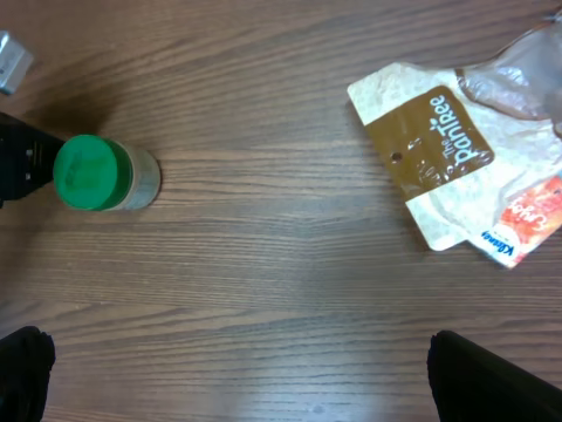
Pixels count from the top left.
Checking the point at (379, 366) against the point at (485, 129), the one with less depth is the point at (485, 129).
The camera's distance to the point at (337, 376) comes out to 37 cm.
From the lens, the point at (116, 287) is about 40 cm away.
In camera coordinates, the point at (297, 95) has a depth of 37 cm.
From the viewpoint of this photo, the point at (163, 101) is 39 cm away.
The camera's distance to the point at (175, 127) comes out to 39 cm.
